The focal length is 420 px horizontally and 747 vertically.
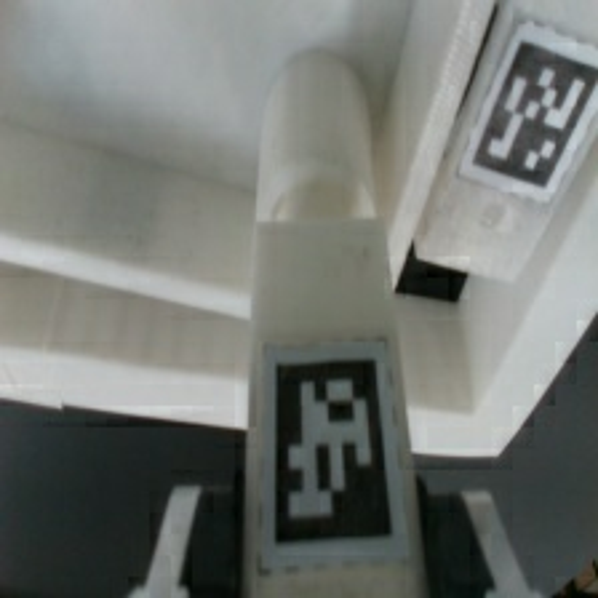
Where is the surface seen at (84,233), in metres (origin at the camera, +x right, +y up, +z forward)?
(-0.065, 0.010, 0.126)

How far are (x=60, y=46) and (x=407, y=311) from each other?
130 millimetres

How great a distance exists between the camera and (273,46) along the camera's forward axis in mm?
121

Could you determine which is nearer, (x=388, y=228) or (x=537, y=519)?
(x=388, y=228)

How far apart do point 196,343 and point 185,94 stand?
0.171 ft

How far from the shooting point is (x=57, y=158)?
13.3 centimetres

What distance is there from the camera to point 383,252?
0.087 metres

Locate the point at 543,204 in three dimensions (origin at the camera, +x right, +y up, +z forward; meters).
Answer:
(0.063, 0.013, 0.111)

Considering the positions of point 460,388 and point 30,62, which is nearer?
point 30,62

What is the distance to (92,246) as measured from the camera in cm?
12.5

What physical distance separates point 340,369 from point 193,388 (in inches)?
3.58

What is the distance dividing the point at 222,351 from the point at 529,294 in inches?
4.05

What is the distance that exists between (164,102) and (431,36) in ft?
0.258

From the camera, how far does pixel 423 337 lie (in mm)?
167

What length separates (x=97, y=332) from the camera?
0.500 feet

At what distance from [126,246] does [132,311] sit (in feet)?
0.107

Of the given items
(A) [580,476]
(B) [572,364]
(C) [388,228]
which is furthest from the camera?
(A) [580,476]

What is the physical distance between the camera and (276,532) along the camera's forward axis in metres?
0.071

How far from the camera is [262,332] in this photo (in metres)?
0.082

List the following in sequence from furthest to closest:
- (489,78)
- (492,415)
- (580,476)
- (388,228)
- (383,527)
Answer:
(580,476)
(492,415)
(388,228)
(489,78)
(383,527)

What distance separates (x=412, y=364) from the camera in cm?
16.2

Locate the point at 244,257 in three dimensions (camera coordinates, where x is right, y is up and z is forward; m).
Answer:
(-0.019, 0.007, 0.136)

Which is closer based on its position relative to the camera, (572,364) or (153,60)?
(153,60)
